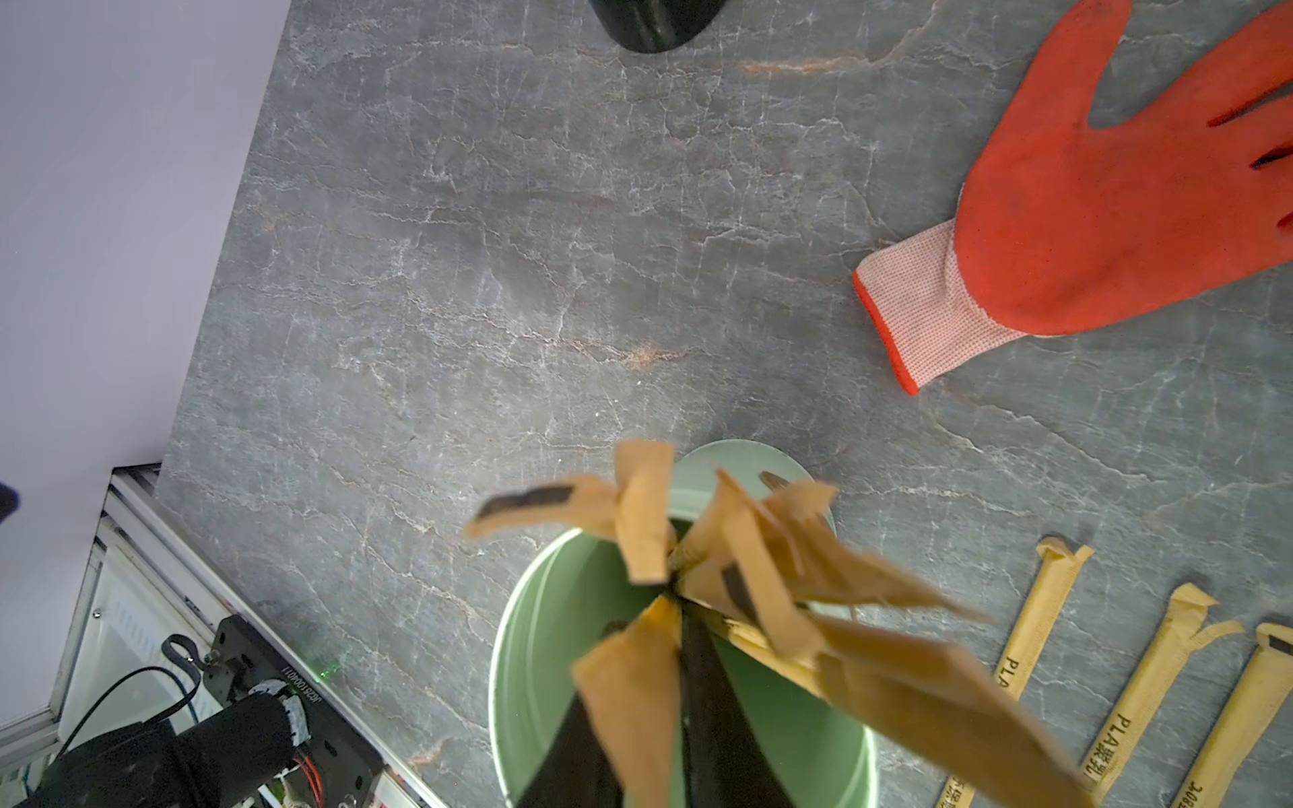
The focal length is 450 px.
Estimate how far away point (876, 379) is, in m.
0.239
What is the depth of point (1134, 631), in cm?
20.6
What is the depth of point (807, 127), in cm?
24.9
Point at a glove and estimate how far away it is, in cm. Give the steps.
Pixel: (1106, 223)
Edge pixels: (1040, 49), (1134, 316)
Apparent size = sqrt((1134 - 1040)^2 + (316 - 49)^2) = 283 px
Actual size ≈ 12.3 cm
Depth = focal length * actual size / apparent size = 450 * 12.3 / 283 = 19.6 cm
